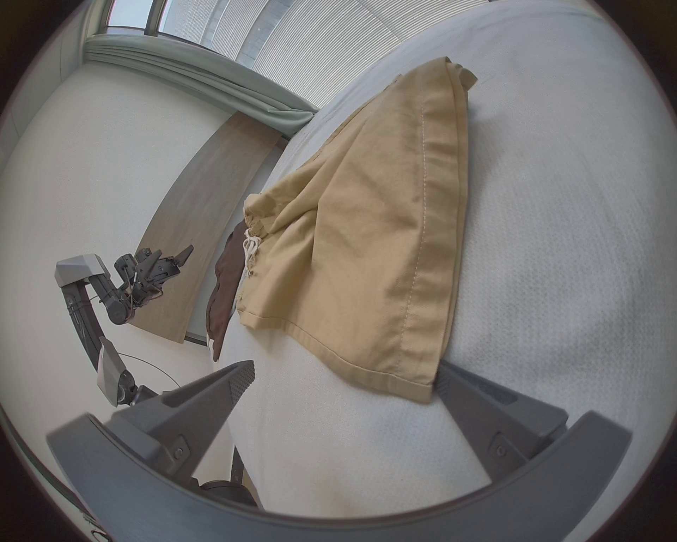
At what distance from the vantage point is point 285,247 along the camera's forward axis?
7.69 inches

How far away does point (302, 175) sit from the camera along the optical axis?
0.608 ft

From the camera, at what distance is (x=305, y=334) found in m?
0.151

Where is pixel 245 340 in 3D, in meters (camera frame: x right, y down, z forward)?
(-0.154, 0.114, 0.273)

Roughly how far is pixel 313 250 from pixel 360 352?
0.354 feet

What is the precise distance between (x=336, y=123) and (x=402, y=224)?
439mm

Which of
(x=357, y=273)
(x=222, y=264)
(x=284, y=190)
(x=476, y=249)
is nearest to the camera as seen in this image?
(x=476, y=249)

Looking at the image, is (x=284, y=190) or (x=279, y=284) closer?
(x=279, y=284)

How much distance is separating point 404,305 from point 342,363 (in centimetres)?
5.3

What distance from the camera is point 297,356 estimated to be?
15.1 centimetres

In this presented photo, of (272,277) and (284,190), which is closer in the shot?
(272,277)

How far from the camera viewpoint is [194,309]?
768 millimetres

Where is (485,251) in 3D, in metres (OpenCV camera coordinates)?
(0.068, -0.009, 0.070)

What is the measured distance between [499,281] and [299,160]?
558 mm

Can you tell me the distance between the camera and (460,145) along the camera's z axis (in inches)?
3.01

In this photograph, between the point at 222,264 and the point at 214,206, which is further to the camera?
the point at 214,206

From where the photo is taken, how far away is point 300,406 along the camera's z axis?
0.122m

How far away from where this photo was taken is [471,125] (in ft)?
0.295

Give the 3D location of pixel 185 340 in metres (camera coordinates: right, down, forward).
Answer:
(-0.755, 0.340, 0.706)

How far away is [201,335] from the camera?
77.7 cm

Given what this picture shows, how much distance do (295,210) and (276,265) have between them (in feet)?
0.225

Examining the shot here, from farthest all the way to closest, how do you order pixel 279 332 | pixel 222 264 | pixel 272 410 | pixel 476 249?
1. pixel 222 264
2. pixel 279 332
3. pixel 272 410
4. pixel 476 249

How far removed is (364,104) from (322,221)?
293 mm
